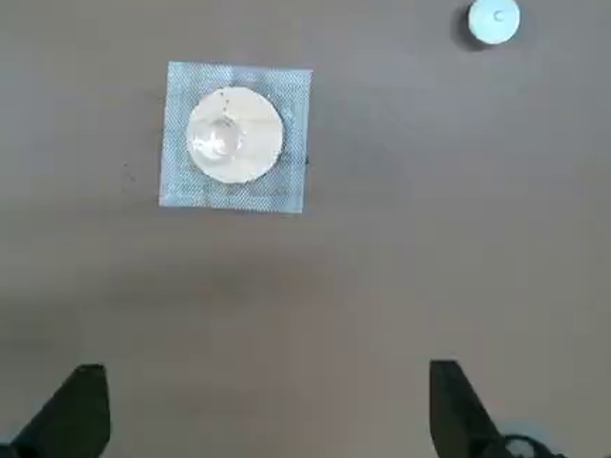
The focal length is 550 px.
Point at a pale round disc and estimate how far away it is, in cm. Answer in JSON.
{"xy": [234, 130], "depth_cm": 46.9}
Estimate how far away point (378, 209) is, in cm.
60.0
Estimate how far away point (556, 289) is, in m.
0.602
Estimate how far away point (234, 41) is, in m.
0.590
